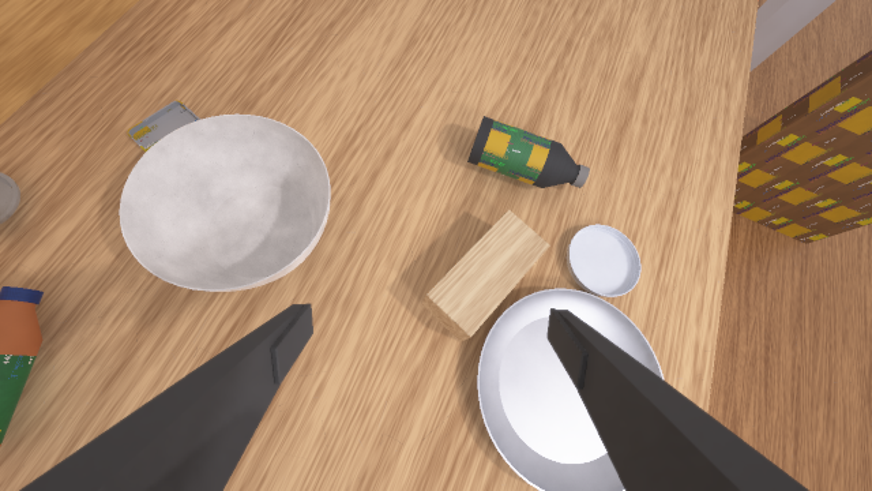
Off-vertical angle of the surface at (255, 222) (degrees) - 90°
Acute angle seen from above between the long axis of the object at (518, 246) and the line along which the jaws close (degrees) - 48°
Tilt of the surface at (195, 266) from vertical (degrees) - 24°
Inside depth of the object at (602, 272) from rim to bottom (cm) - 1.4 centimeters
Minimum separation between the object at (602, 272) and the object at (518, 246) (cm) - 4.4 centimeters
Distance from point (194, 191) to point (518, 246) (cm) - 38.5 centimeters
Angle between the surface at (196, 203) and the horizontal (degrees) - 64°
